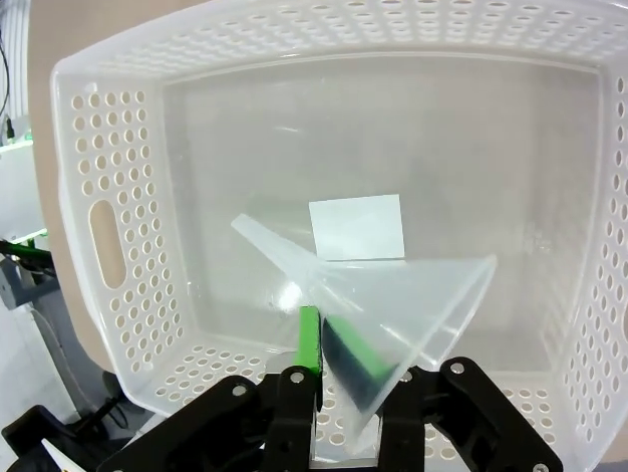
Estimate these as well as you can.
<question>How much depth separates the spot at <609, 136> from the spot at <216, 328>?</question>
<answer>0.121 m.</answer>
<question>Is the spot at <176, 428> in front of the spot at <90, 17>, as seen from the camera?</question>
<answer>Yes.</answer>
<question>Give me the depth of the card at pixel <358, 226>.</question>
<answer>0.194 m.</answer>
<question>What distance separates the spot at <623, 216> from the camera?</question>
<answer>0.126 m.</answer>
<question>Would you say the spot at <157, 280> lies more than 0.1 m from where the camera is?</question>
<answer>Yes.</answer>
